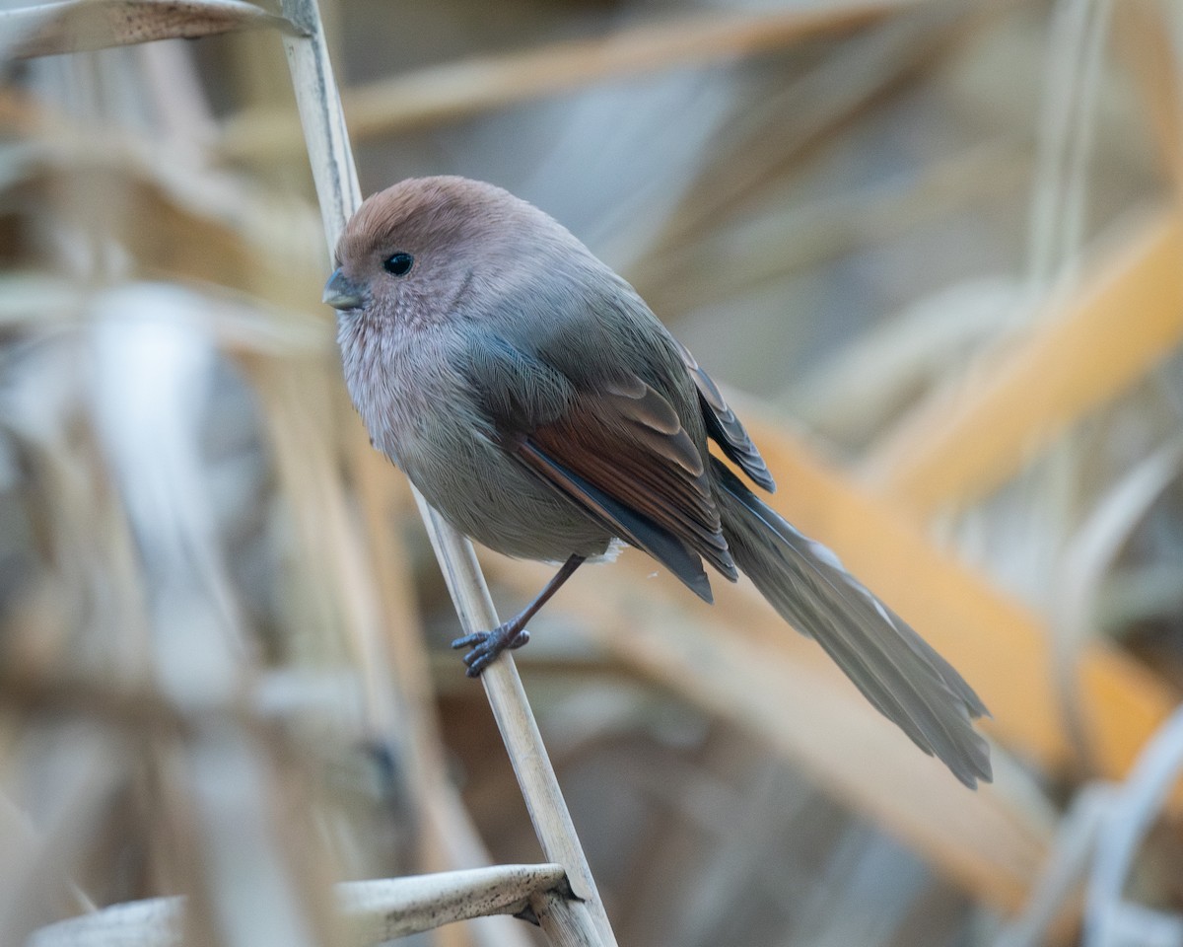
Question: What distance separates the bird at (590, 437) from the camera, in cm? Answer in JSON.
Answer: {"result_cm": 24.7}

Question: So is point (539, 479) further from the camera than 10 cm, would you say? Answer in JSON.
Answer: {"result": true}

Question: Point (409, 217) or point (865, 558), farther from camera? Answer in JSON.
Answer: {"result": "point (865, 558)"}

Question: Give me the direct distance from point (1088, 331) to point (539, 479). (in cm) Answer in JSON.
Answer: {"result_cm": 15.0}

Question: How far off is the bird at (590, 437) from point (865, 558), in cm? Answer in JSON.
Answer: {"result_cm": 9.1}

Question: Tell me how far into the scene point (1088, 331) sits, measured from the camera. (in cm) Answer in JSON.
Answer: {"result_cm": 35.3}

